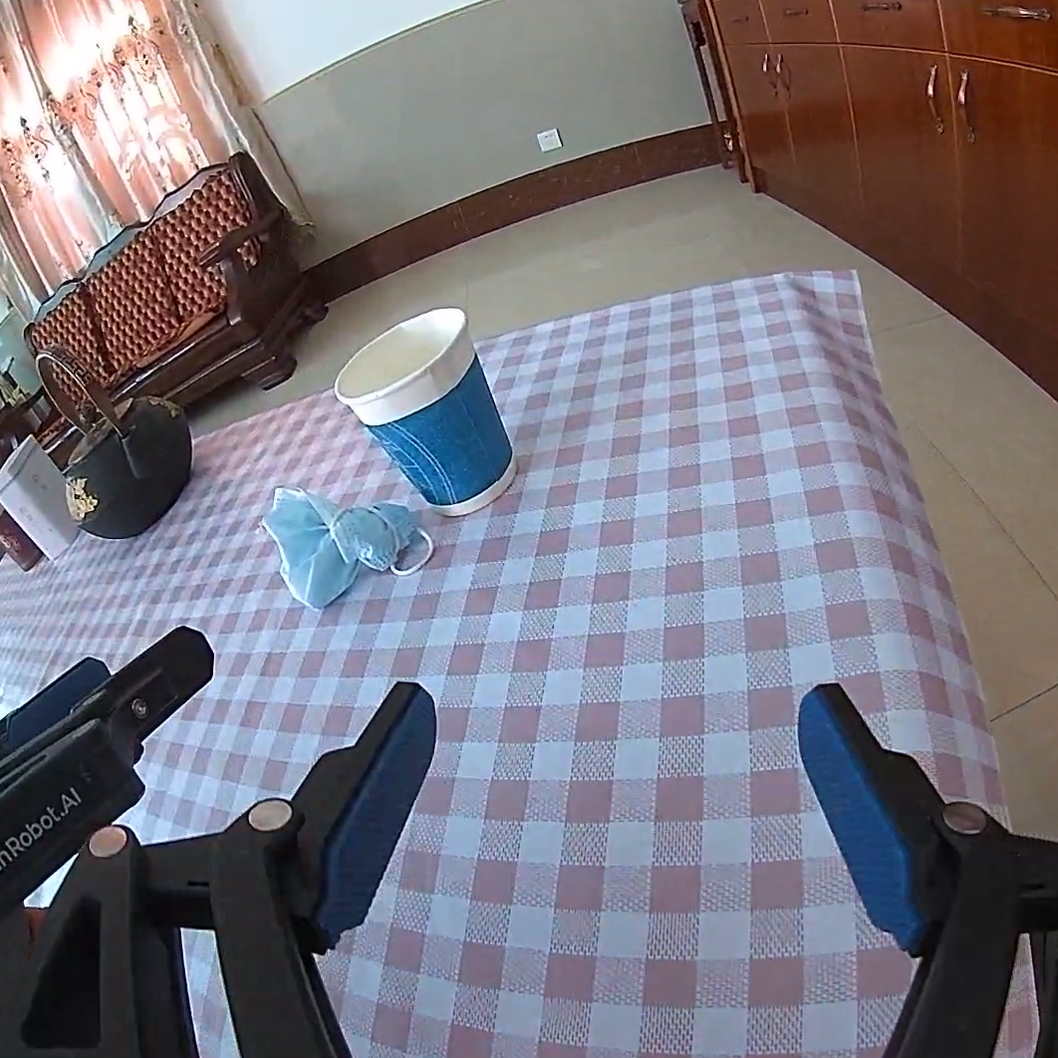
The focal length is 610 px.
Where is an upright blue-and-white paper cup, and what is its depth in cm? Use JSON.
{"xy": [434, 412], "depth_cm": 25.5}
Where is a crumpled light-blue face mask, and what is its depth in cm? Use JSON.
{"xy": [340, 542], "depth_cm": 26.5}
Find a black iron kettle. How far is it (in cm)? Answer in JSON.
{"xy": [126, 462], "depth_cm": 38.7}
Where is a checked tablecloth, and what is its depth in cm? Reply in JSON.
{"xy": [659, 542], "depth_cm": 25.1}
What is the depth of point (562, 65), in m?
1.893
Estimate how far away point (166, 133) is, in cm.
165.4
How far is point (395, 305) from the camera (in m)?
2.053
